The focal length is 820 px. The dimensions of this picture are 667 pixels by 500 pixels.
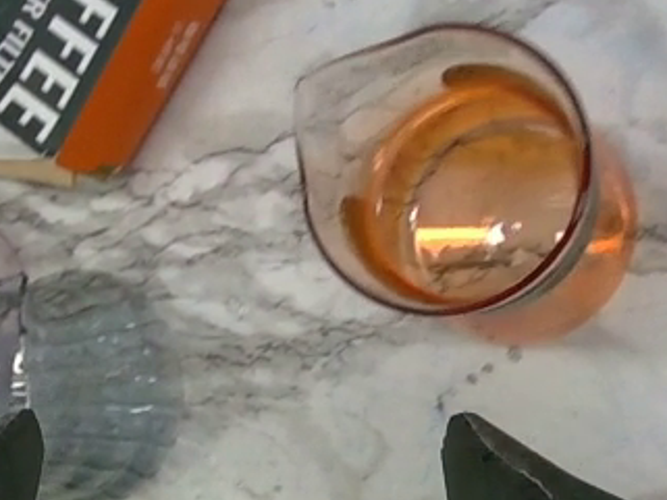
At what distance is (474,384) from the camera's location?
323 millimetres

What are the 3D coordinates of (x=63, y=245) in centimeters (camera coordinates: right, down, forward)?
(-13.4, -0.2, 39.8)

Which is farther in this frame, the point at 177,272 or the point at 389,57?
the point at 177,272

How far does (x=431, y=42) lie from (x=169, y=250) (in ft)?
0.655

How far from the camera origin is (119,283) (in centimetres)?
37.9

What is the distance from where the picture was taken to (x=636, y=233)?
30.9cm

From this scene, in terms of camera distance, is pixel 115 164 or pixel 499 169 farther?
pixel 115 164

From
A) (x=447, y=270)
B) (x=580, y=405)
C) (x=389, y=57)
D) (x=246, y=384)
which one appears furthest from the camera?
(x=246, y=384)

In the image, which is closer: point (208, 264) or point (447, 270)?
point (447, 270)

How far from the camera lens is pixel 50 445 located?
300 mm

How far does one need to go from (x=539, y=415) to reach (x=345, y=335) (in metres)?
0.084

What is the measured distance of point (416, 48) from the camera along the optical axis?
0.214m

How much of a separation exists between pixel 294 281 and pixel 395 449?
0.083m

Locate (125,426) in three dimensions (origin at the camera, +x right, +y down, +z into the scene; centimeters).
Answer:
(-8.6, 7.3, 32.7)

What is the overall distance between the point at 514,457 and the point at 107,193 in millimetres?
312

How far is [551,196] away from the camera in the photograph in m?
0.320

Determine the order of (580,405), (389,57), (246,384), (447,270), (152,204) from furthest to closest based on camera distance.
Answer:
1. (152,204)
2. (246,384)
3. (447,270)
4. (580,405)
5. (389,57)

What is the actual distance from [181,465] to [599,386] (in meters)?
0.184

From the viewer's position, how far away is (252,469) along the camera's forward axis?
352mm

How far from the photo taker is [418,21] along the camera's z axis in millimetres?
345

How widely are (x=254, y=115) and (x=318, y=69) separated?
3.5cm

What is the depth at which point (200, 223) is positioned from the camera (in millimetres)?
372

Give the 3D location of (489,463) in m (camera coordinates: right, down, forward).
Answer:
(0.022, 0.031, 0.116)
